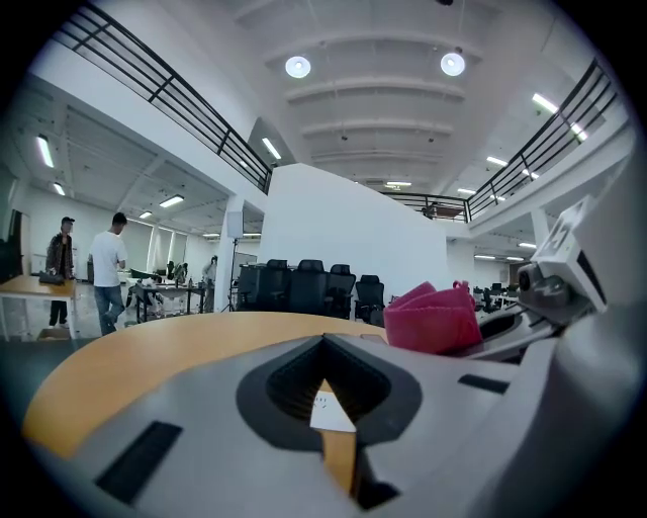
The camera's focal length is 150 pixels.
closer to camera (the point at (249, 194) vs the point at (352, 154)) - The point at (249, 194).
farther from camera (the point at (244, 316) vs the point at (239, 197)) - The point at (239, 197).
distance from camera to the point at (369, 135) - 4.93 metres.
